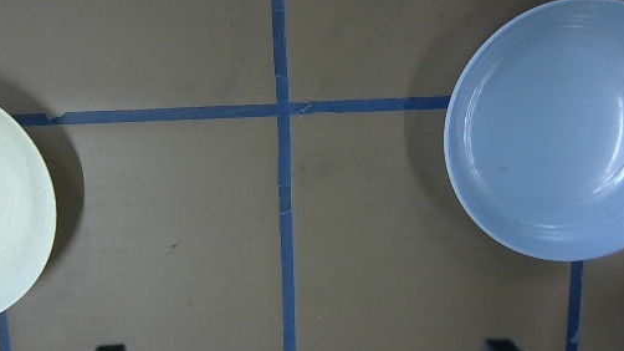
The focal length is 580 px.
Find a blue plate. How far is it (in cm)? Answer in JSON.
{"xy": [548, 149], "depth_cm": 45.8}
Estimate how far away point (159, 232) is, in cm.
48.0
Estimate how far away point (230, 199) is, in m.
0.47
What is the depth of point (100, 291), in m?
0.49
